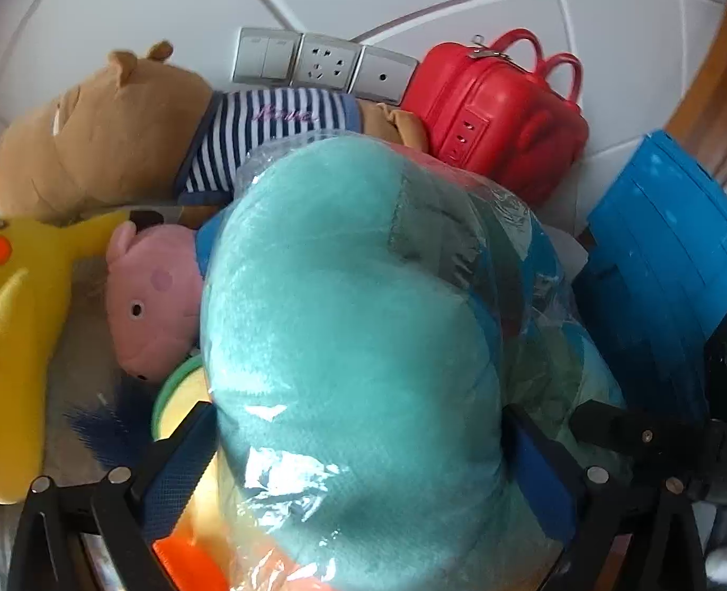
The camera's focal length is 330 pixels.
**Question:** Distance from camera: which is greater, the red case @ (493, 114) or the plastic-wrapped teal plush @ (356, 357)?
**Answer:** The red case, I'd say.

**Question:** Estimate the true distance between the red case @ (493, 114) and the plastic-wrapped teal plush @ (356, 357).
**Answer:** My estimate is 288 mm.

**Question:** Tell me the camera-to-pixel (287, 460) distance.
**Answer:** That's 80 mm.

